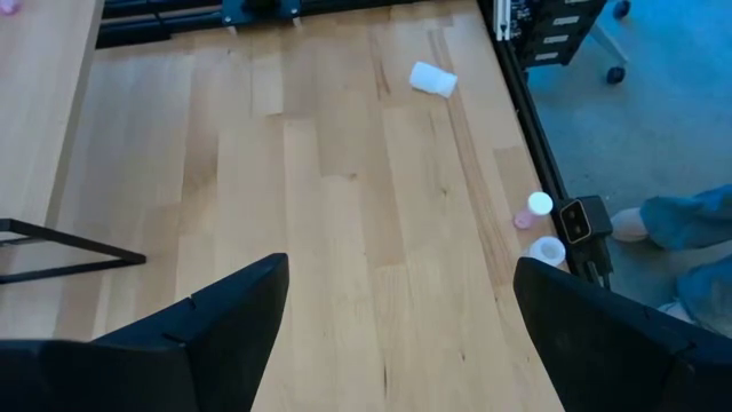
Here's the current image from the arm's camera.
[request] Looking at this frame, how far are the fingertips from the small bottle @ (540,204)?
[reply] approximately 34.3 cm
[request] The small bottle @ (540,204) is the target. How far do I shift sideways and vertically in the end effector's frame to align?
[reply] right by 17.5 cm and down by 7.7 cm
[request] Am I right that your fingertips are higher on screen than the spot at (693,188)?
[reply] no
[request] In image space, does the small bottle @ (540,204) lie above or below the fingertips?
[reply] above
